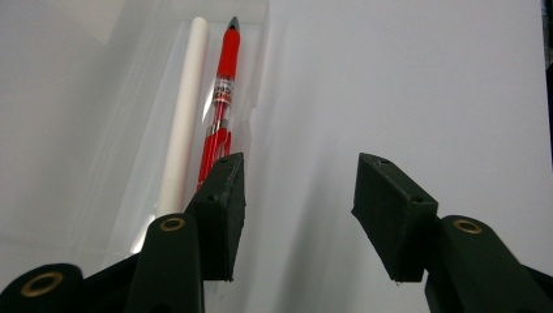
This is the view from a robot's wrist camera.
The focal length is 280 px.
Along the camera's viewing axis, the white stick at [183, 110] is 17.0 cm out.
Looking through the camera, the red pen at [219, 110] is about 16.9 cm away.
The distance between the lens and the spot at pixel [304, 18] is 20.8 cm.
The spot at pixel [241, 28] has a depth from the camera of 20.8 cm.
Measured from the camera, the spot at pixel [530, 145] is 16.2 cm away.
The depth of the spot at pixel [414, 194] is 7.2 cm.
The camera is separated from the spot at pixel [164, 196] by 14.9 cm.
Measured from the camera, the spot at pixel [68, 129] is 18.2 cm away.
